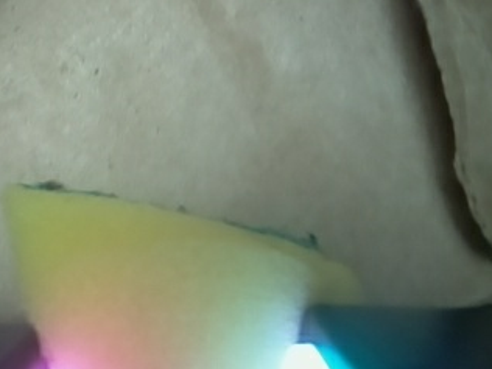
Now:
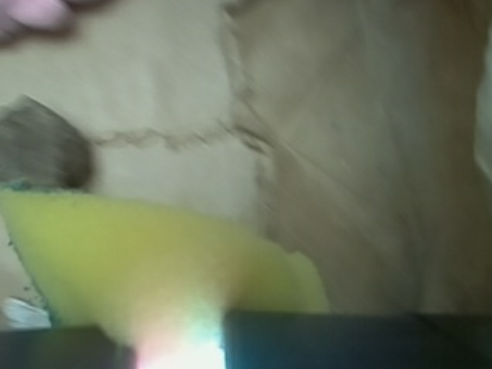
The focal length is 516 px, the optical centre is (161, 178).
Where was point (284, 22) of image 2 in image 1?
out of view
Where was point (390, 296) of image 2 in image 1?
out of view
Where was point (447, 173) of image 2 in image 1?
out of view
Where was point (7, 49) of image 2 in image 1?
out of view
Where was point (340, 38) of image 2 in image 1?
out of view
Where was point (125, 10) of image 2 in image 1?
out of view
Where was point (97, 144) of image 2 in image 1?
out of view
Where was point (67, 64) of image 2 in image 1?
out of view
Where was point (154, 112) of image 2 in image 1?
out of view
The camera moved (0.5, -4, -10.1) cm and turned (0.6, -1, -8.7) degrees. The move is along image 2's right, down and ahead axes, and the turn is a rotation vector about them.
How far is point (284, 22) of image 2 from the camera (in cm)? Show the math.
In image 1: out of view, so can't triangulate
Depth by eye ~ 17.4 cm
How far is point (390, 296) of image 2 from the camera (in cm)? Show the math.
In image 1: out of view, so can't triangulate
Depth by eye ~ 17.8 cm
